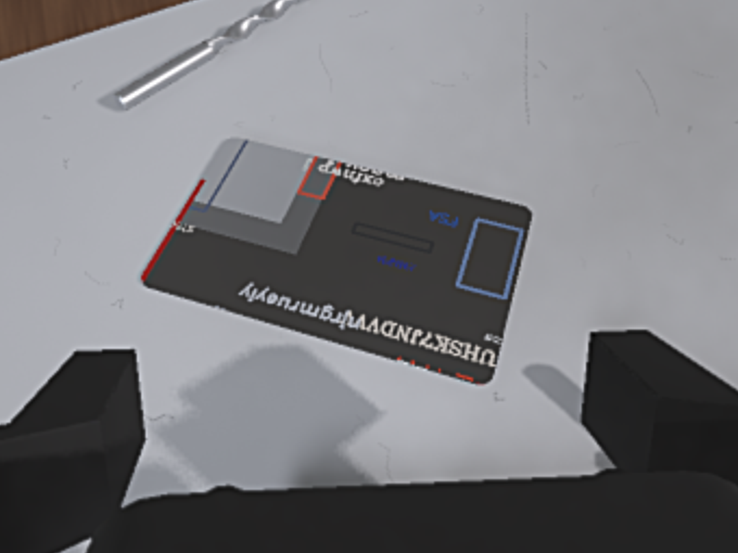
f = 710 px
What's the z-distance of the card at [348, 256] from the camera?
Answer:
17.4 cm
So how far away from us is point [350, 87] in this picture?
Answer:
21.2 cm
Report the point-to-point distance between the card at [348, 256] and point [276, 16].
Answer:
10.0 cm
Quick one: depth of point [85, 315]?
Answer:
16.2 cm
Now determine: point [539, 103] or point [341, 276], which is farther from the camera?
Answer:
point [539, 103]
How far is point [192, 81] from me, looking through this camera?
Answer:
21.3 cm
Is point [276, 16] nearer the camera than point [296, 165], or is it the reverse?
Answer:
point [296, 165]
